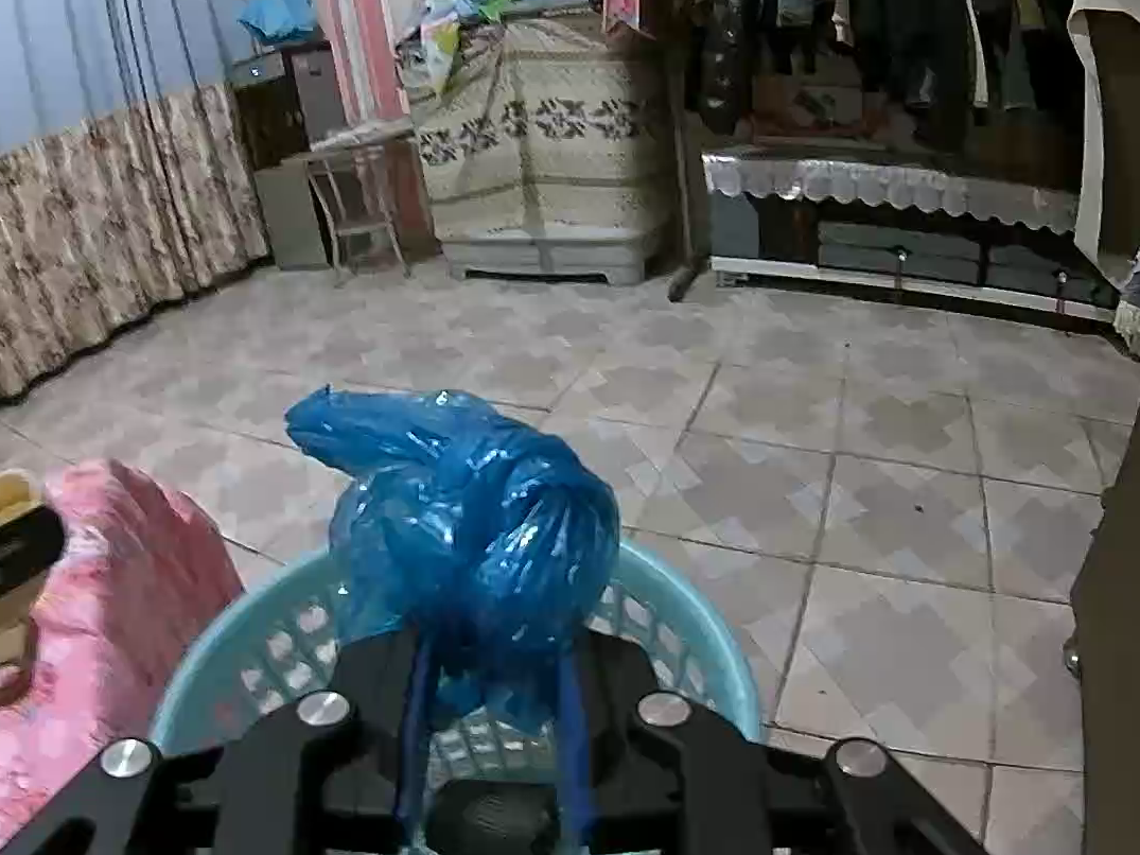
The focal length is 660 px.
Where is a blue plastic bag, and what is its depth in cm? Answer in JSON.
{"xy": [472, 525], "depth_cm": 10.4}
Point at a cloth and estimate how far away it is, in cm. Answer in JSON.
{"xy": [142, 578], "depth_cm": 44.4}
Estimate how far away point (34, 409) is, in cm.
203.2
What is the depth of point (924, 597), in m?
0.783
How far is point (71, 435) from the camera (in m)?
1.757
